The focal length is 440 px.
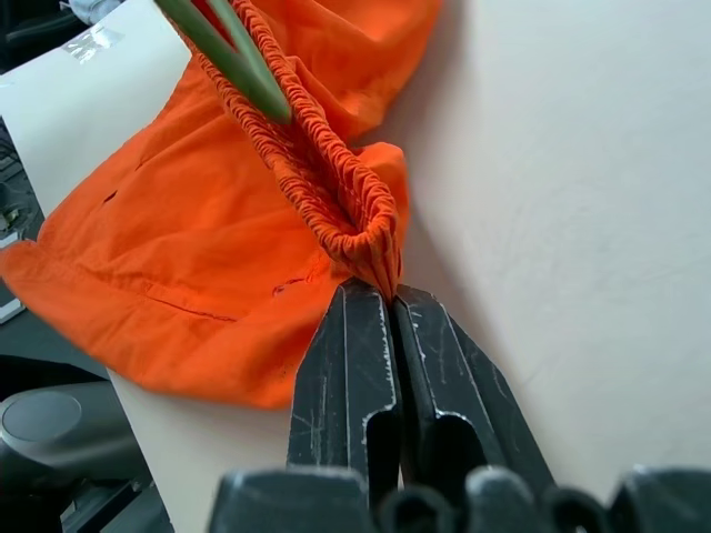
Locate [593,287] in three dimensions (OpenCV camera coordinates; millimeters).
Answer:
(89, 8, 160)

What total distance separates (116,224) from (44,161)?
21.4 cm

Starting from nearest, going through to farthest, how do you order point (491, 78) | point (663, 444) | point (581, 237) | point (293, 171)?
point (293, 171)
point (663, 444)
point (581, 237)
point (491, 78)

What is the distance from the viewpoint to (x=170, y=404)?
0.191 metres

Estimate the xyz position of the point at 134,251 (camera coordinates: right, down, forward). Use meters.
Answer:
(-0.104, -0.007, 0.210)

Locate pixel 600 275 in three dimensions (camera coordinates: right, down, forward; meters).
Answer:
(0.093, 0.004, 0.162)

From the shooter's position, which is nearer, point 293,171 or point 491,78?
point 293,171

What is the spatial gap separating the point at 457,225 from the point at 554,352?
0.218 feet

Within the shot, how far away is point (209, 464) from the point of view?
0.169m

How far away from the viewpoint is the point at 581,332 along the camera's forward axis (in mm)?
153

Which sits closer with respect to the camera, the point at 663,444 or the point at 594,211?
the point at 663,444

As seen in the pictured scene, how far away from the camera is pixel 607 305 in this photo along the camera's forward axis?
155 millimetres

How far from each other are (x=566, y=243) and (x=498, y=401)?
13.2cm

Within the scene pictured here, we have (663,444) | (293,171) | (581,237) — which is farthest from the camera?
(581,237)

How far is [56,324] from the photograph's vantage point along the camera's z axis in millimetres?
200

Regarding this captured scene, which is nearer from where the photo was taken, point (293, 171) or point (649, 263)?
point (293, 171)

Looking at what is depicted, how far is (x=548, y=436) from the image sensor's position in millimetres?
138

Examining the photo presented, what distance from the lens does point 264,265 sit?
0.184m

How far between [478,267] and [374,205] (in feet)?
0.343

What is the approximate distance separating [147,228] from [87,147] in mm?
203

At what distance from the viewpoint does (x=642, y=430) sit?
0.133m

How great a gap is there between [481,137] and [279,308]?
134 millimetres

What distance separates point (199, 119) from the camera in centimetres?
25.3
